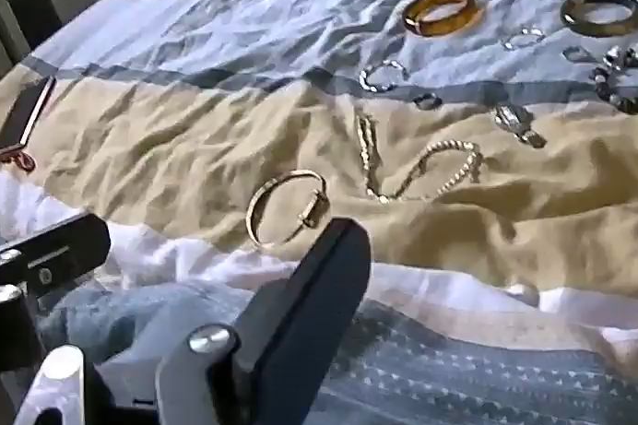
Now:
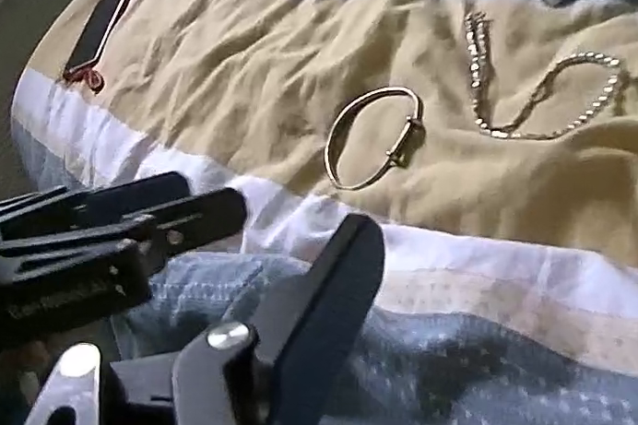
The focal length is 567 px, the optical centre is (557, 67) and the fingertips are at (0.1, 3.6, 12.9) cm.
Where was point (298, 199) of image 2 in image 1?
[225, 254]
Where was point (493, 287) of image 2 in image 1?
[388, 291]
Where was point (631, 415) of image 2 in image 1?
[490, 367]
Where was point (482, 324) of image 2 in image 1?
[380, 306]
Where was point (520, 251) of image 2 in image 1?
[407, 271]
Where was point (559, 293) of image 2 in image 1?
[434, 298]
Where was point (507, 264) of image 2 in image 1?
[397, 279]
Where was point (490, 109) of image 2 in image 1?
[378, 185]
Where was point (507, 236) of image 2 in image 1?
[396, 263]
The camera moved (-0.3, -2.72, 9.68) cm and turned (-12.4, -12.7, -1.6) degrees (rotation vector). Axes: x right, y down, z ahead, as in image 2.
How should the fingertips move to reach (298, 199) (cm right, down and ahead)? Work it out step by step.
In image 1: (225, 254)
Lens distortion: too large to triangulate
Depth by eye ~ 28.7 cm
Right of the camera ~ -14.5 cm
Down from the camera ~ 7.4 cm
Offset = (right, down, depth) - fingertips = (-14.5, 7.4, 28.7) - (0.1, 3.6, 12.9) = (-14.6, 3.8, 15.8) cm
Is that point where the fingertips would close? no
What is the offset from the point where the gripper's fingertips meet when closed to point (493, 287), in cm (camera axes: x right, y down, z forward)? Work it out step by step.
In image 1: (388, 291)
Lens distortion: too large to triangulate
Depth by eye ~ 20.7 cm
Right of the camera ~ -2.5 cm
Down from the camera ~ 8.5 cm
Offset = (right, down, depth) - fingertips = (-2.5, 8.5, 20.7) - (0.1, 3.6, 12.9) = (-2.6, 4.9, 7.8) cm
Is that point where the fingertips would close? no
